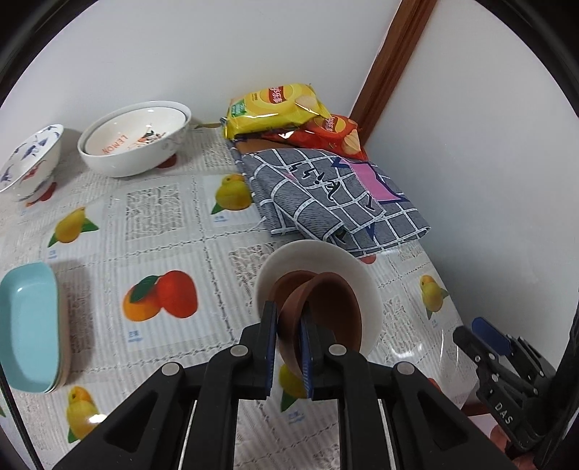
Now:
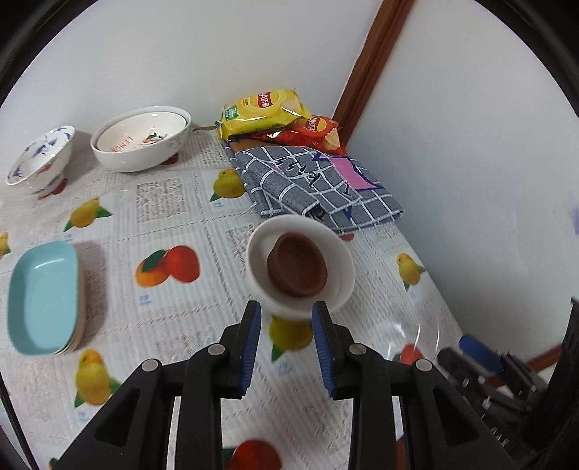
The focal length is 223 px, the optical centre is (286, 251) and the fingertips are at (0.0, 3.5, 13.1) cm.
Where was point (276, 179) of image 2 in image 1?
[291, 191]
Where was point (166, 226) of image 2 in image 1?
[159, 245]
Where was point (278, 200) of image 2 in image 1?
[292, 217]
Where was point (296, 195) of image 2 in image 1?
[315, 214]
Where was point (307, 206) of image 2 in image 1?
[329, 230]
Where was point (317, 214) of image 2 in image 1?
[338, 234]
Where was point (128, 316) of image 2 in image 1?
[117, 354]
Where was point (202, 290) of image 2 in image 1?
[200, 327]
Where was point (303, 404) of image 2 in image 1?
[314, 451]
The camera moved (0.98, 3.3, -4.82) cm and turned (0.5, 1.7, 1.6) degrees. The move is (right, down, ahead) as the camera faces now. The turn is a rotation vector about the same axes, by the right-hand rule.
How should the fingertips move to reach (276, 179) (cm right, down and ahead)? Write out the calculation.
Same point in image 1: (291, 191)
Lens distortion: too large to triangulate
Depth ≈ 29.0 cm
Right of the camera ≈ -1.3 cm
Down from the camera ≈ -9.8 cm
Offset = (right, down, depth) - fingertips = (-1.3, -9.8, 29.0) - (0.0, 3.5, 13.1) = (-1.3, -13.3, 15.9) cm
If I closed now, would that point be between the fingertips? no
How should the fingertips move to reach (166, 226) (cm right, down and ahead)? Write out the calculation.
Same point in image 1: (159, 245)
Lens distortion: too large to triangulate
Depth ≈ 27.0 cm
Right of the camera ≈ -16.2 cm
Down from the camera ≈ -3.4 cm
Offset = (right, down, depth) - fingertips = (-16.2, -3.4, 27.0) - (0.0, 3.5, 13.1) = (-16.2, -6.9, 13.9) cm
If I closed now, would that point be between the fingertips? no
